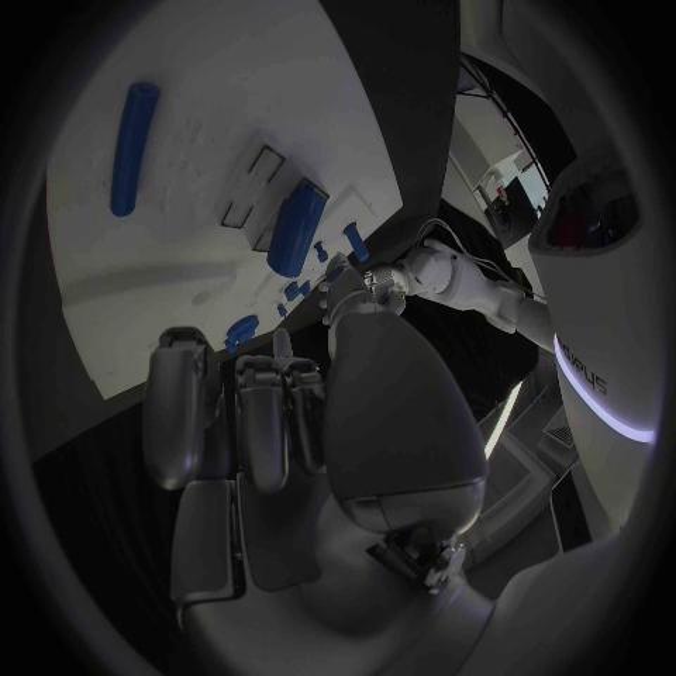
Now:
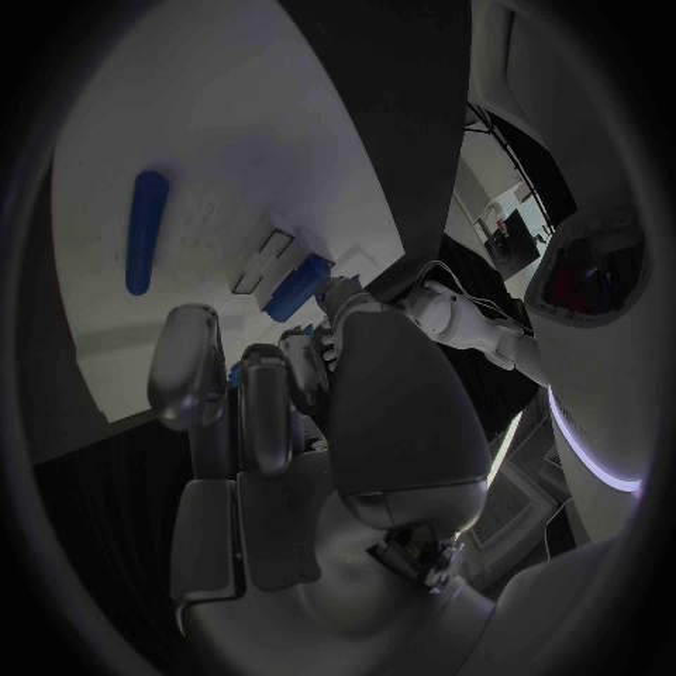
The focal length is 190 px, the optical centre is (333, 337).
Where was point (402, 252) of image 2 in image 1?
[400, 204]
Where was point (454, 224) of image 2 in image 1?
[453, 192]
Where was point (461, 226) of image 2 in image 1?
[460, 193]
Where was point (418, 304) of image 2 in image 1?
[418, 261]
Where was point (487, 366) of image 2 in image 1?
[489, 331]
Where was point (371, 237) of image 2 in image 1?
[367, 178]
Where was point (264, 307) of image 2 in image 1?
[255, 245]
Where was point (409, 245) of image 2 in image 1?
[407, 198]
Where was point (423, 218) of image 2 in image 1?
[420, 165]
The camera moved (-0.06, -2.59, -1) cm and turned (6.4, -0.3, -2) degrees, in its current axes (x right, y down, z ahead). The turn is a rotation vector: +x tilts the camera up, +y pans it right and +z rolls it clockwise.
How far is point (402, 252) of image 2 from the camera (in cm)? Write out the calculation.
Match in image 1: (400, 204)
Lens distortion: too large to triangulate
Estimated depth ≈ 30.9 cm
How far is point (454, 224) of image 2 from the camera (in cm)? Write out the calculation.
Match in image 1: (453, 192)
Lens distortion: too large to triangulate
Estimated depth ≈ 121.0 cm
